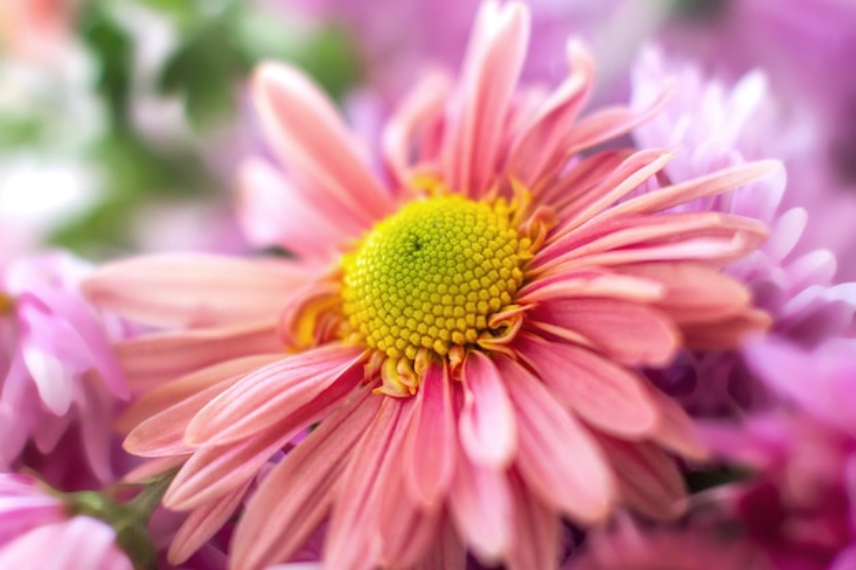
[request] Exceeds 4 cm in width: the yellow flower disc? Write 1 for yes and 0 for no.
[reply] 0
[request] Could you tell me whether the long pink petal located at (196, 289) would fit into a gap 2 cm wide? Write 1 for yes and 0 for no.
[reply] 1
[request] Quick one: depth of the magenta petal located at (431, 439)? Round it.
[reply] Depth: 12 cm.
